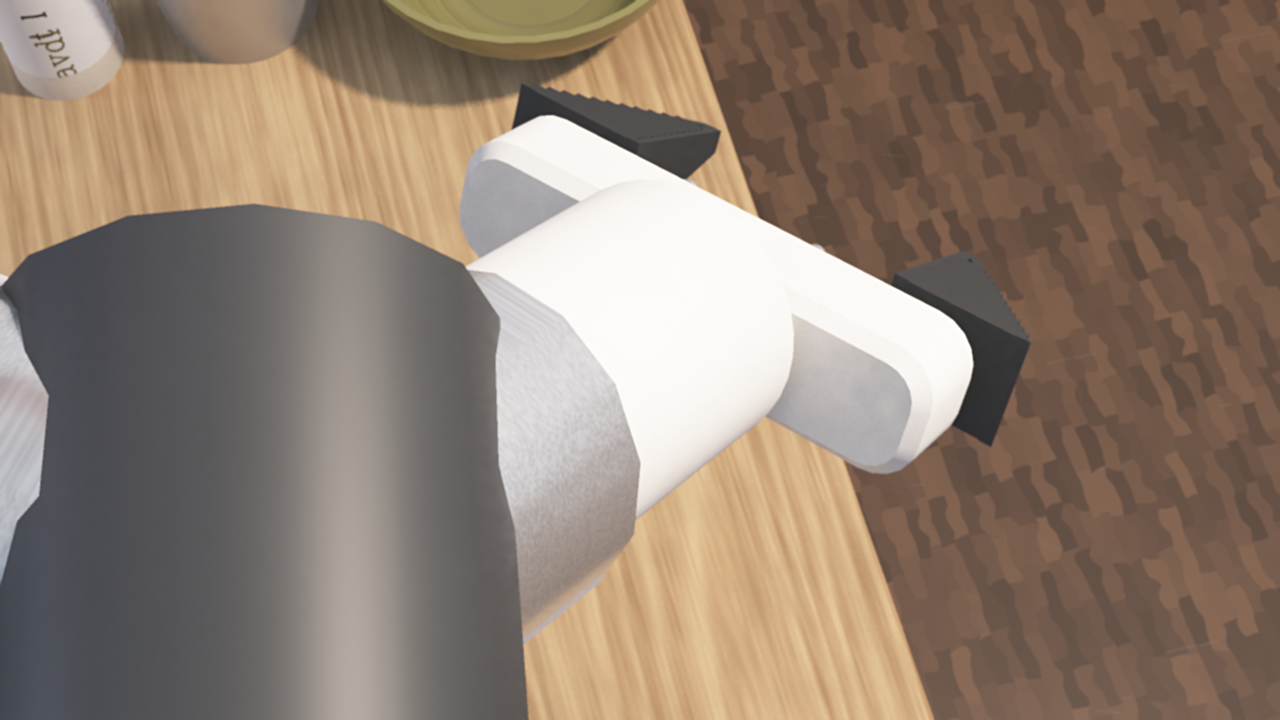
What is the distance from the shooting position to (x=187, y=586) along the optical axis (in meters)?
0.334

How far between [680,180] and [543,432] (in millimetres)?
125

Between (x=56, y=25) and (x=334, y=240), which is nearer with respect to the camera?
(x=334, y=240)

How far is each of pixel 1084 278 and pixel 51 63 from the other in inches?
33.30

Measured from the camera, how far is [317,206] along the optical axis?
2.745 feet

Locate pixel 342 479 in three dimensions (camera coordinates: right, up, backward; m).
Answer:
(-0.046, -0.018, -0.348)

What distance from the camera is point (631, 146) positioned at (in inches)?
20.49

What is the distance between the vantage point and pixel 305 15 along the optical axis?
34.06 inches

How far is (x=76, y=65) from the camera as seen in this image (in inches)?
33.30

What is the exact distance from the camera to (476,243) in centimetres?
51.4

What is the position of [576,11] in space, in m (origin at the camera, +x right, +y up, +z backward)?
(-0.025, 0.135, -0.871)

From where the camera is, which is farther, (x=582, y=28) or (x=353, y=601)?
(x=582, y=28)

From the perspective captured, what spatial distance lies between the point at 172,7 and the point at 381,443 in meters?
0.522

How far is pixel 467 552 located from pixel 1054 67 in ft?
4.240

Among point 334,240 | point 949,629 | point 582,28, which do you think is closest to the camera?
point 334,240

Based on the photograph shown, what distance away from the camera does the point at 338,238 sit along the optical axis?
1.210 ft

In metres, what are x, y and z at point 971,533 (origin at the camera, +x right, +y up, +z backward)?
(0.209, -0.110, -1.422)

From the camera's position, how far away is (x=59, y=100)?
86.2cm

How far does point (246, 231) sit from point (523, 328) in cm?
6.2

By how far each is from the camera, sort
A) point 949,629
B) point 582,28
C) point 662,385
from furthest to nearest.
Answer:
point 949,629 → point 582,28 → point 662,385

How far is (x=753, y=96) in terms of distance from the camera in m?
1.583

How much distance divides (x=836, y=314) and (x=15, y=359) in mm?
179
